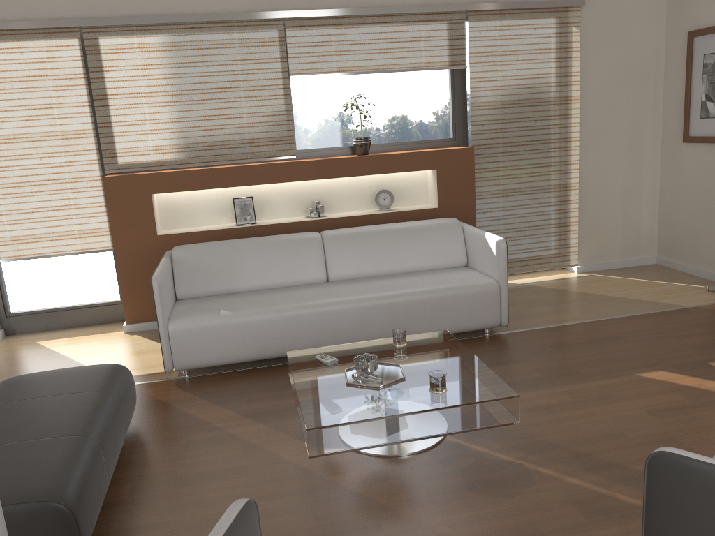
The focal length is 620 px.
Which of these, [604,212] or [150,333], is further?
[604,212]

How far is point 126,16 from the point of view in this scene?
446cm

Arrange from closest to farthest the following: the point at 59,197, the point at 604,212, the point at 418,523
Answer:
1. the point at 418,523
2. the point at 59,197
3. the point at 604,212

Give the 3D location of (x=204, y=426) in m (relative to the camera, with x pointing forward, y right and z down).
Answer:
(3.17, -0.78, 0.81)

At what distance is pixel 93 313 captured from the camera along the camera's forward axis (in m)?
5.05

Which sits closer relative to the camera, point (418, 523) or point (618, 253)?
point (418, 523)

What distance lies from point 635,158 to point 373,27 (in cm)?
260

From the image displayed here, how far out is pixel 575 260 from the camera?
5.56 m

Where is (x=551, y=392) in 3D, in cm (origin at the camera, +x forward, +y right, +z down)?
(326, 103, 66)

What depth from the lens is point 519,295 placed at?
5040 mm

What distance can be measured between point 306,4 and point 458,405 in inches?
135

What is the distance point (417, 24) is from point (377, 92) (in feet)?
2.05

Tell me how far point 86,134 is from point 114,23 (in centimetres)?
82

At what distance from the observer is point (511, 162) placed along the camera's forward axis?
5.25 meters

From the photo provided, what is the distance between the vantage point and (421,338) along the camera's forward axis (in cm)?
334

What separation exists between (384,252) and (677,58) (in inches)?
121

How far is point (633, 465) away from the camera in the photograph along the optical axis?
2.55 meters

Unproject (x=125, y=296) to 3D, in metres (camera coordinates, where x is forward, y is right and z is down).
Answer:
(4.77, -1.79, 0.22)

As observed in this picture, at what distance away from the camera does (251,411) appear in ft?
10.8

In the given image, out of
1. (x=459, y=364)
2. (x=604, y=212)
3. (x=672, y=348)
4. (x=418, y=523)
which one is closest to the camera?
(x=418, y=523)

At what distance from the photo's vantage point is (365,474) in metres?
2.62

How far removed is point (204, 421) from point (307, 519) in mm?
1074

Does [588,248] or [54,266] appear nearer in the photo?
[54,266]
